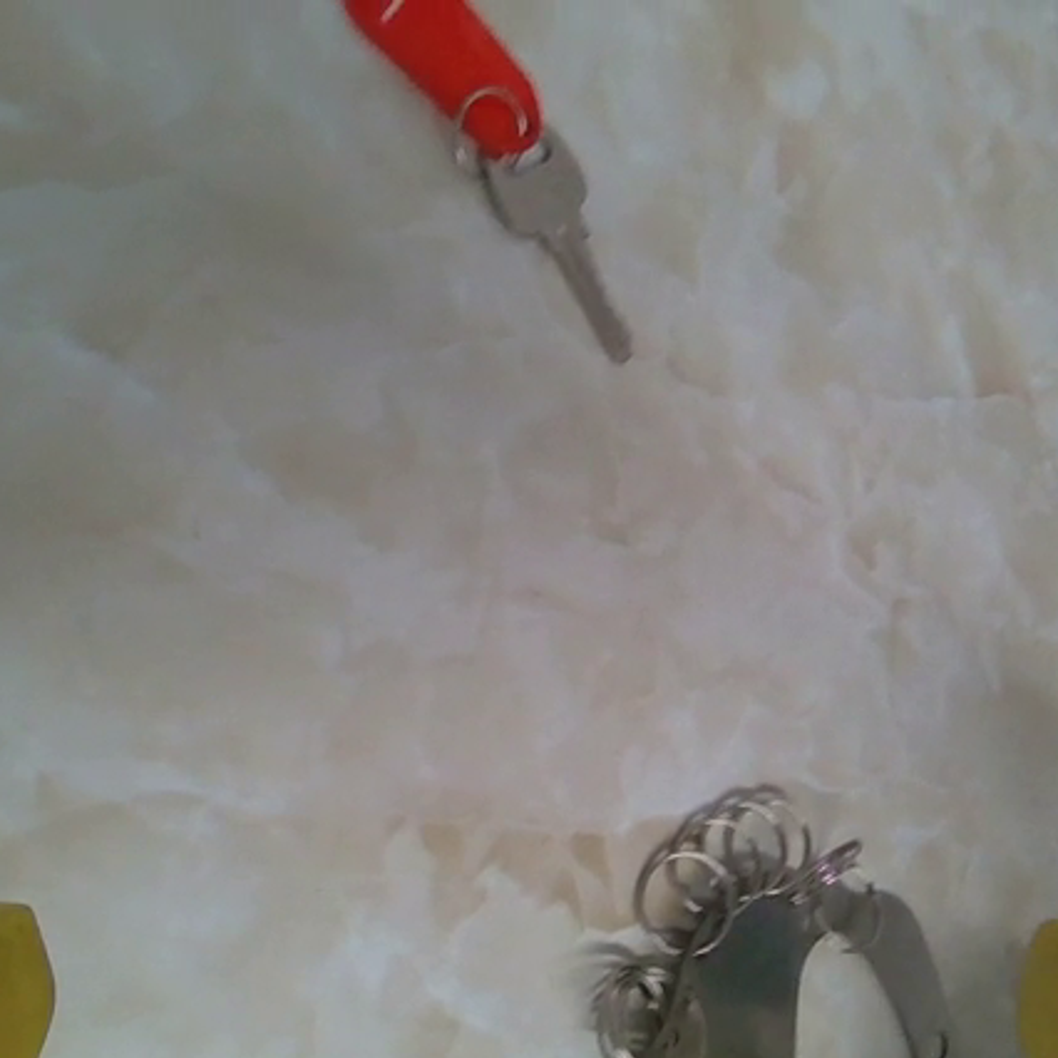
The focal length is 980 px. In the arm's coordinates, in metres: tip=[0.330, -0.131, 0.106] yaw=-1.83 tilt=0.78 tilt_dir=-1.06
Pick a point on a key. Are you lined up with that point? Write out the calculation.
Key: pixel (540, 194)
Going straight down, the gripper lands at: (222, 822)
Offset right in the image: about 0.062 m
Offset up in the image: about 0.127 m
Image right, in the arm's axes = (cos(yaw), sin(yaw)) = (cos(-1.83), sin(-1.83)) = (-0.256, -0.967)
Image up, in the arm's axes = (-sin(yaw), cos(yaw)) = (0.967, -0.256)
Move = offset right * image right + offset up * image up = 0.062 * (-0.256, -0.967) + 0.127 * (0.967, -0.256) = (0.107, -0.092) m
Goal = tip + move = (0.330, -0.131) + (0.107, -0.092) = (0.437, -0.223) m
Distance to move = sqrt(0.107^2 + (-0.092)^2) = 0.141 m
Lined up (within 0.02 m)? 0.141 >= 0.02, so no
